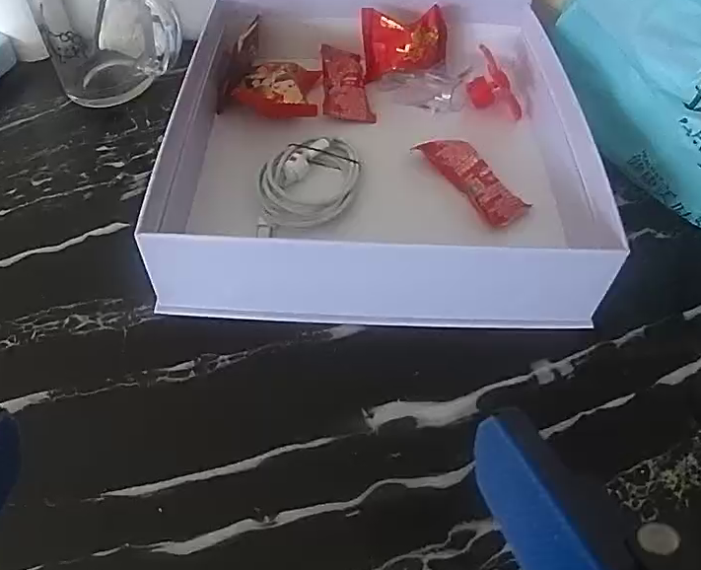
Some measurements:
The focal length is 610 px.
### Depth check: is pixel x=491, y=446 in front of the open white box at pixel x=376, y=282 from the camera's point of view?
yep

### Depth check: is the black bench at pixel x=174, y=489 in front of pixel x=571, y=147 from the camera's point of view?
yep

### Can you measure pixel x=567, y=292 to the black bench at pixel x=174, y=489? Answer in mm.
around 200 millimeters

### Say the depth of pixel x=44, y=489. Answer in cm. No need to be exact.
around 24 centimeters

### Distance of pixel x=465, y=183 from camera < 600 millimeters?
yep

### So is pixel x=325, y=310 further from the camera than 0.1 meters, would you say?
yep

